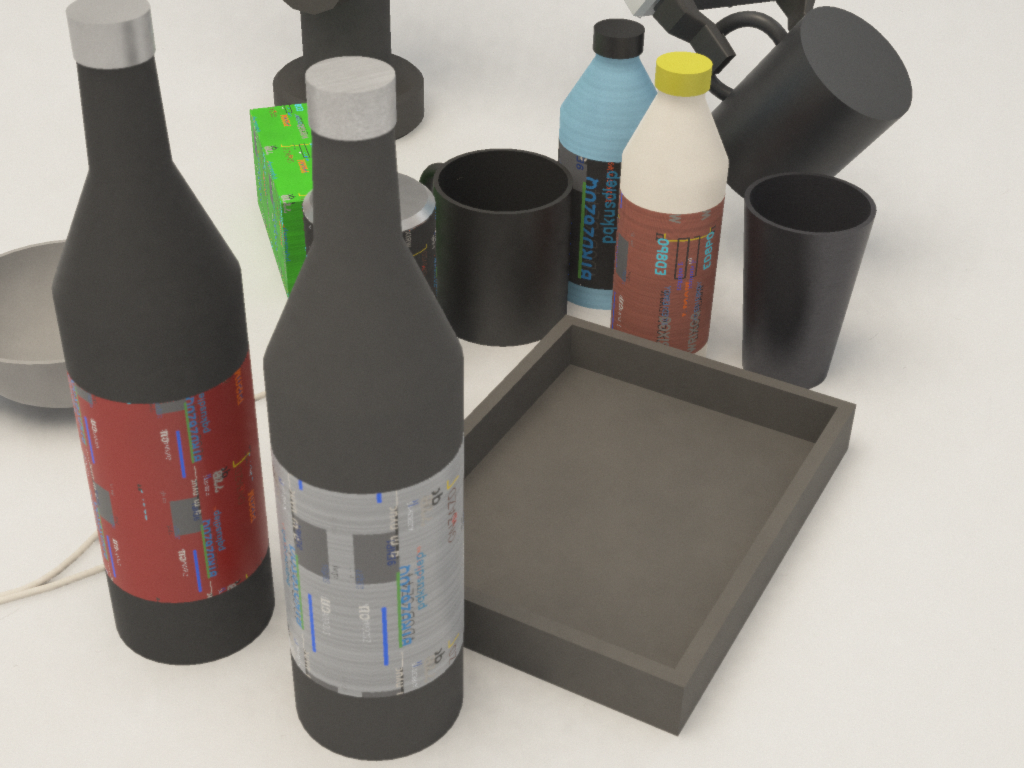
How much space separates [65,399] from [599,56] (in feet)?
1.187

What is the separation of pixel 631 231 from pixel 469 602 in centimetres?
25.6

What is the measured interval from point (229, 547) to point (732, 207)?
1.722 feet

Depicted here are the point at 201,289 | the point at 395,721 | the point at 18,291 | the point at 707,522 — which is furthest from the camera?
the point at 18,291

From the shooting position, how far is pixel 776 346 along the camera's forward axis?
2.779 ft

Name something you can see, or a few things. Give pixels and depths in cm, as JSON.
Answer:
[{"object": "bottle", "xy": [159, 367], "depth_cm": 58.3}, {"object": "mug", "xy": [499, 251], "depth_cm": 85.9}]

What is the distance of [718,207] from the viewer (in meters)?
0.819

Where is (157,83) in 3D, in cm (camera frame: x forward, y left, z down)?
(55.2, 13.3, -11.3)

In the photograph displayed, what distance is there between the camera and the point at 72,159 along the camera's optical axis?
1.088m

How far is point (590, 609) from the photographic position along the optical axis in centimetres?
71.0

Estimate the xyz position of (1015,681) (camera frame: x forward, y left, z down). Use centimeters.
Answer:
(68.2, -23.3, 13.8)

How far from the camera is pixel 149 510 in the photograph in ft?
2.050

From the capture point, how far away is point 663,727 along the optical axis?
2.140 feet

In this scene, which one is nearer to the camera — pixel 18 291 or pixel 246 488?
pixel 246 488

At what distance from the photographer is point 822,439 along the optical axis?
0.777 metres

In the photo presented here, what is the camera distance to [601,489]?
2.573 feet

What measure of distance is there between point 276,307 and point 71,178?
0.239 meters

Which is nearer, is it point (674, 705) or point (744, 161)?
point (674, 705)
